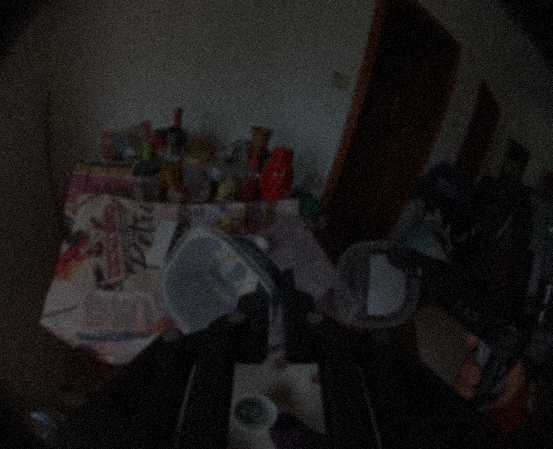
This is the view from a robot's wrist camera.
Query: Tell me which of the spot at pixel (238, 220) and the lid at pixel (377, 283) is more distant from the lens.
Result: spot at pixel (238, 220)
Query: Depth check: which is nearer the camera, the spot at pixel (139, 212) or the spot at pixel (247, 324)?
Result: spot at pixel (247, 324)
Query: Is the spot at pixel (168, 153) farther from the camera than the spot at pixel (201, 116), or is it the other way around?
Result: spot at pixel (201, 116)
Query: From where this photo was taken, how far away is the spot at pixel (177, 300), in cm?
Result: 13.5
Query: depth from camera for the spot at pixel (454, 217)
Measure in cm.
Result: 113.3
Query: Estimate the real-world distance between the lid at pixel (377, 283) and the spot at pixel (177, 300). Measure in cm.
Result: 18.4
